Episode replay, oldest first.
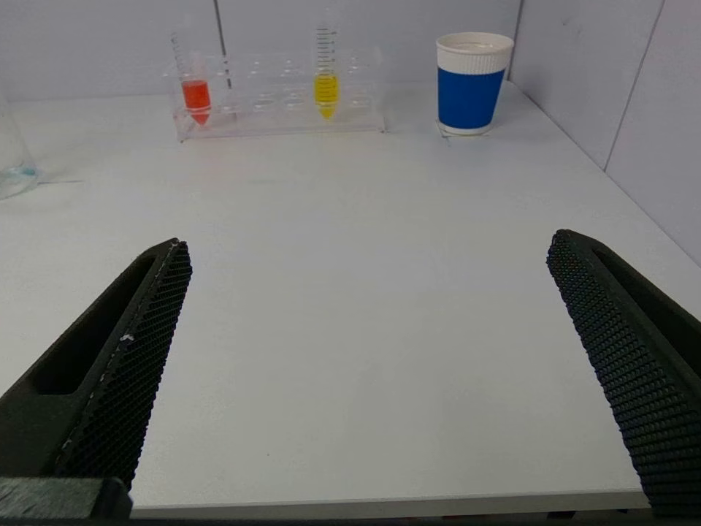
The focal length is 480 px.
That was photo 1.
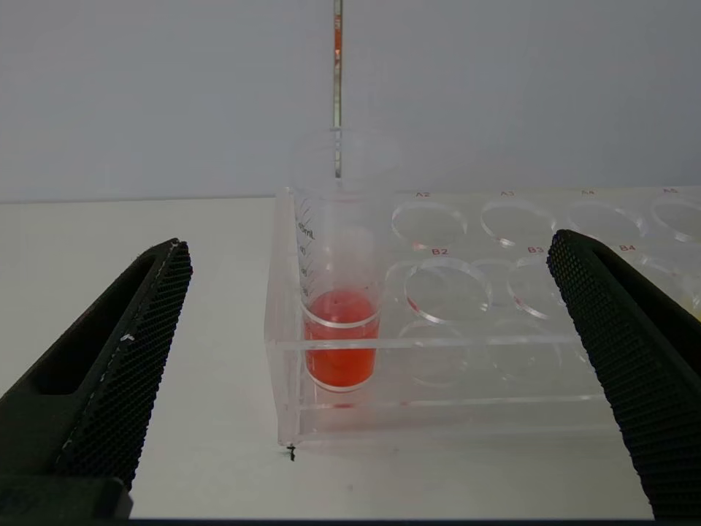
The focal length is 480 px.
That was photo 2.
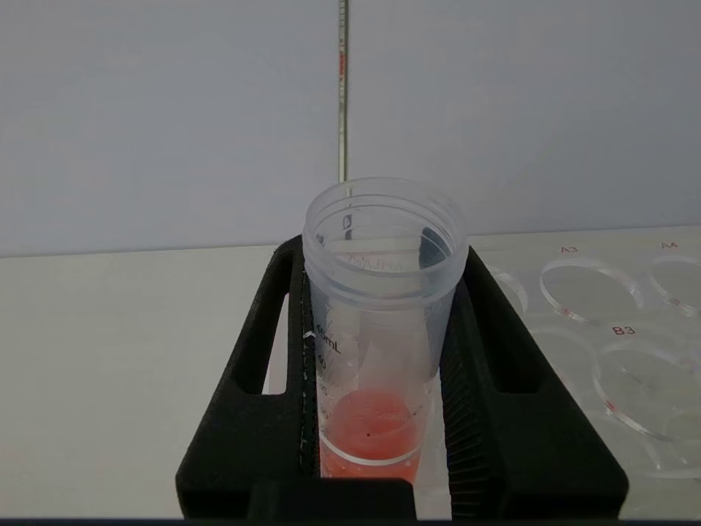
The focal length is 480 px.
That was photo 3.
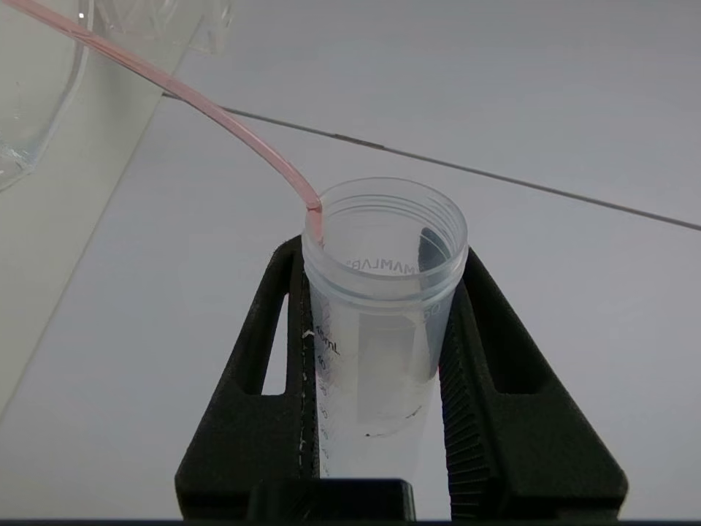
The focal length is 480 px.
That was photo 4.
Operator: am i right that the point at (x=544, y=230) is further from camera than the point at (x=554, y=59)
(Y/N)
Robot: N.
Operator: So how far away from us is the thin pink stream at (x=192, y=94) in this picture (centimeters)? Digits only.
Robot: 39.9
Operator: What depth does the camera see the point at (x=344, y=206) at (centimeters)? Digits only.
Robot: 16.4
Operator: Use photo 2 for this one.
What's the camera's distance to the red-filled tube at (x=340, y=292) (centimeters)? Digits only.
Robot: 16.9
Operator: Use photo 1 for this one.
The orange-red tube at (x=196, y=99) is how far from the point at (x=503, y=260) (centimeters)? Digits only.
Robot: 37.4
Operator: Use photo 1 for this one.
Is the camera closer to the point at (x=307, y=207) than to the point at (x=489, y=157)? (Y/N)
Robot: Y.
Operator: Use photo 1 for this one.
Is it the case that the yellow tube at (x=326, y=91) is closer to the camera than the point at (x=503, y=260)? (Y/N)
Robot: N.
